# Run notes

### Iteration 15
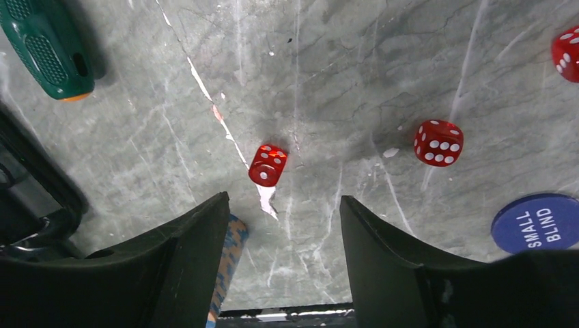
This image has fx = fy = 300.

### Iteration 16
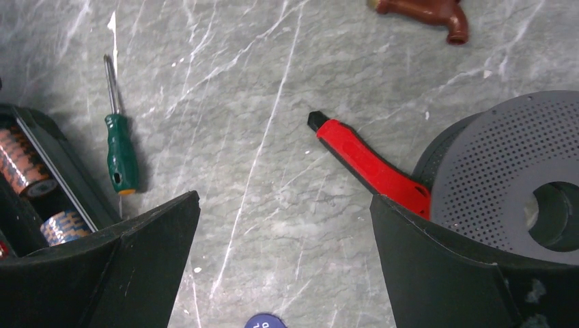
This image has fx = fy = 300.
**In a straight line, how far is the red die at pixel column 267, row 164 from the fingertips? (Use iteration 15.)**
0.9in

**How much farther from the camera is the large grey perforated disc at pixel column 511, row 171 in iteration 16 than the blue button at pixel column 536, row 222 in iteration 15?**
2.5in

